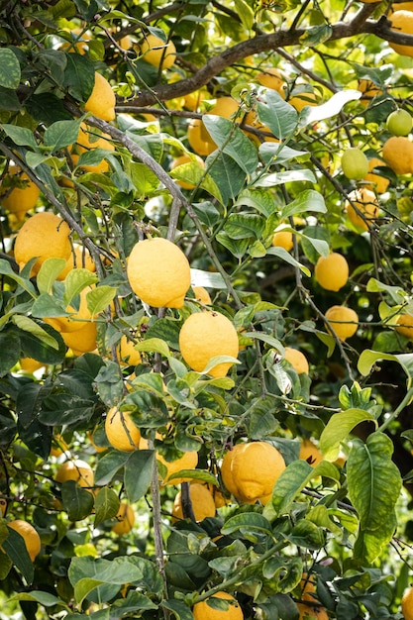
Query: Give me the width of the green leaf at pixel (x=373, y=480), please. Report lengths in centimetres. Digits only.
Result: 5.6
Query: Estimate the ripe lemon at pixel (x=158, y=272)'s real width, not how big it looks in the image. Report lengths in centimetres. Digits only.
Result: 6.9
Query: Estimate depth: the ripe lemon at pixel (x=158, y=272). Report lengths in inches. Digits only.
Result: 55.7
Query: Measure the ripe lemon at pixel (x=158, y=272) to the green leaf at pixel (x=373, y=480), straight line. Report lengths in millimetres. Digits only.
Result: 324
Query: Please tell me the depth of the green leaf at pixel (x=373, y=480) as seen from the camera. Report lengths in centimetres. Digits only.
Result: 134.3
